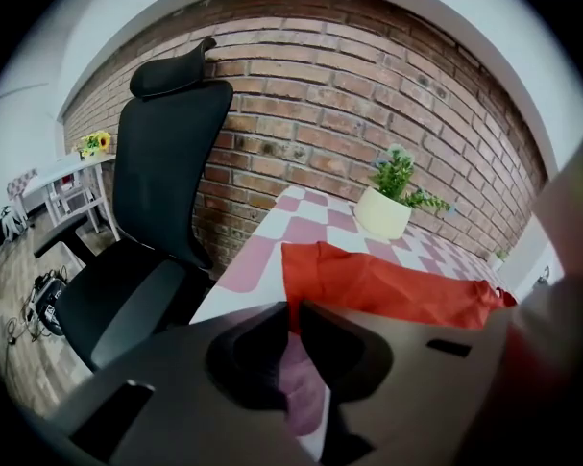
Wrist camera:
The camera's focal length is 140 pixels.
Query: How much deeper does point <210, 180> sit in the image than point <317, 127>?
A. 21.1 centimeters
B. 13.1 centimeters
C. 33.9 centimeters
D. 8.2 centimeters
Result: B
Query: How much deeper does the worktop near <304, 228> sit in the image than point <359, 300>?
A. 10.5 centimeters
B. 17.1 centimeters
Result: A
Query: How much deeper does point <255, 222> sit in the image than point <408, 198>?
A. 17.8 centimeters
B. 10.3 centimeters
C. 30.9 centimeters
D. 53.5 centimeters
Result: C
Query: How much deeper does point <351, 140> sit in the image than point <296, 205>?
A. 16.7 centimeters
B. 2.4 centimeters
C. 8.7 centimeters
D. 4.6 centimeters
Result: D
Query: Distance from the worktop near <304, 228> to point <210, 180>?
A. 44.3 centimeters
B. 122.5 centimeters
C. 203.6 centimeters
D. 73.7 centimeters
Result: A
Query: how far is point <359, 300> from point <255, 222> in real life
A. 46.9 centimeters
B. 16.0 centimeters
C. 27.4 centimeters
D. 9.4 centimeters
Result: A
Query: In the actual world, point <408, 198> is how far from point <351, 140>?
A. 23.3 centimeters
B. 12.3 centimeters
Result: A
